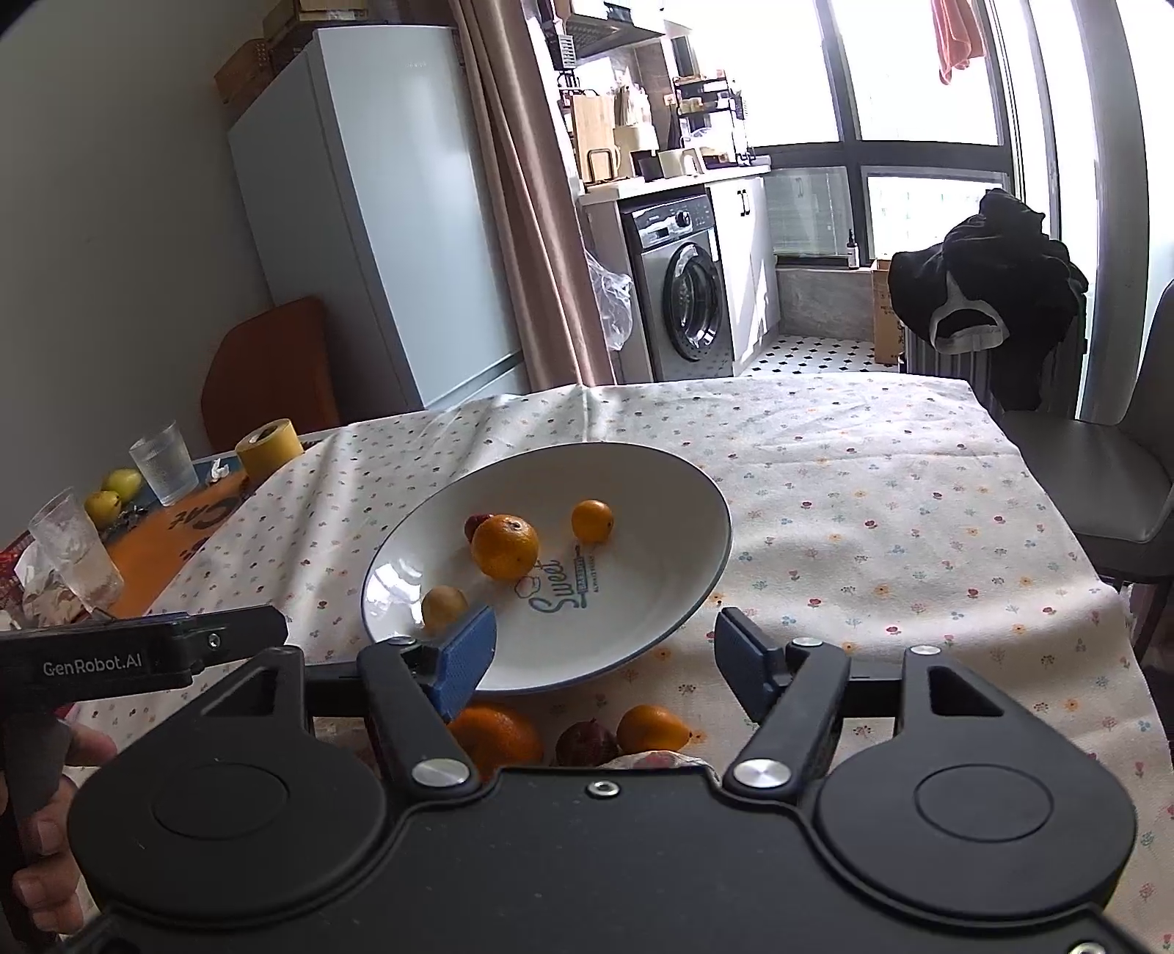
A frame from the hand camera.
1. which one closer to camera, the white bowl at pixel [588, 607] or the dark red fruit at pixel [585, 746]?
The dark red fruit
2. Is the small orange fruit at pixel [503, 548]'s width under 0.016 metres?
No
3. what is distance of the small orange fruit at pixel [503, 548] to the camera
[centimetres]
30.6 centimetres
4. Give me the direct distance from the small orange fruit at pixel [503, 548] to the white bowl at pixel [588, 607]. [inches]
2.4 inches
